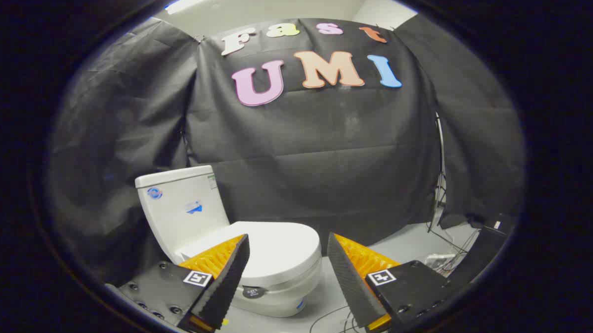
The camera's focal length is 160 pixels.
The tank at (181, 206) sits 0.481 metres from the camera.
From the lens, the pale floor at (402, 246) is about 0.782 metres away.
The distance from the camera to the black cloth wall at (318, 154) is 0.835 metres.
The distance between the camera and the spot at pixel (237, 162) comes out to 0.867 metres.
